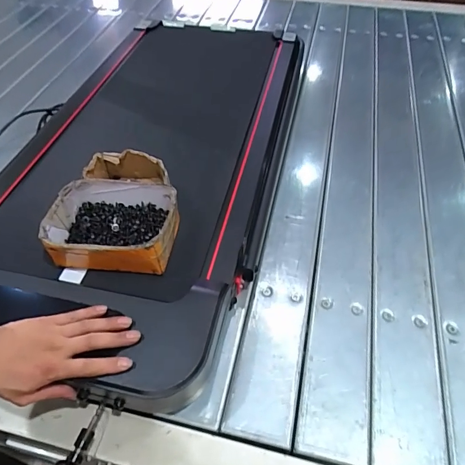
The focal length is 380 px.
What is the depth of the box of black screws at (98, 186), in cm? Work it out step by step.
Edges: (40, 222), (179, 222)
Physical size ~ 22.3 cm
Apparent size = 179 - 40 = 139 px
Distance = focal length * physical size / apparent size = 380 * 22.3 / 139 = 61.0 cm
